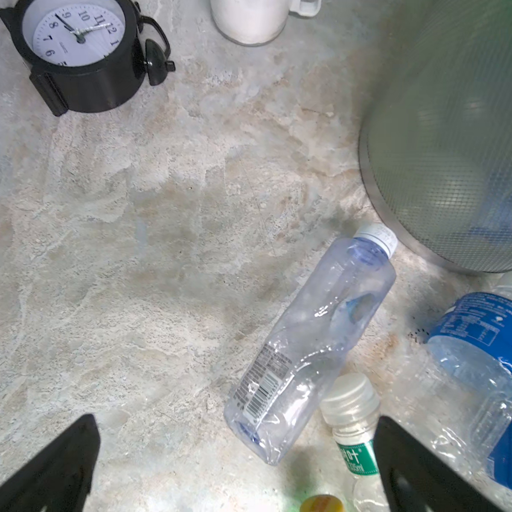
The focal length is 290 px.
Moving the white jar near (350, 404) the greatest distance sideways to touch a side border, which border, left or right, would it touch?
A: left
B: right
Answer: A
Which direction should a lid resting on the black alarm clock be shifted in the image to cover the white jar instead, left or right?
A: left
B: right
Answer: B
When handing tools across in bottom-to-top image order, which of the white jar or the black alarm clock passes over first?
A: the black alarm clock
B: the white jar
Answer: B
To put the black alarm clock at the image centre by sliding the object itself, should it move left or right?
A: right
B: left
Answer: A
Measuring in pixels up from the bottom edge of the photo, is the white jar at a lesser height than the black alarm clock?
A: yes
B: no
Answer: A
